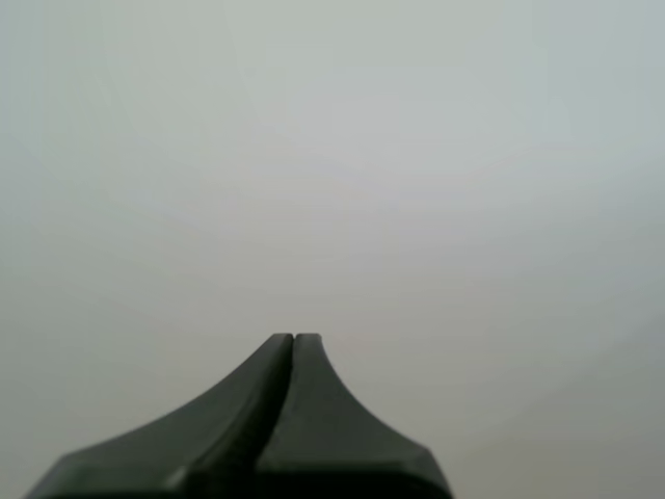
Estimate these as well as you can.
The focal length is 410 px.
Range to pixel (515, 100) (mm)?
448 millimetres
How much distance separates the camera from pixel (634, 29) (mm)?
467 millimetres
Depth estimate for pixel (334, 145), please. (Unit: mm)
435 millimetres
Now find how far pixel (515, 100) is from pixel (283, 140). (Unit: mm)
262 millimetres
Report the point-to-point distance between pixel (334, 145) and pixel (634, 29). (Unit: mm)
379 millimetres
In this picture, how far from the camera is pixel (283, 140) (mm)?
428 millimetres
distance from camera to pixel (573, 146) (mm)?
452 millimetres
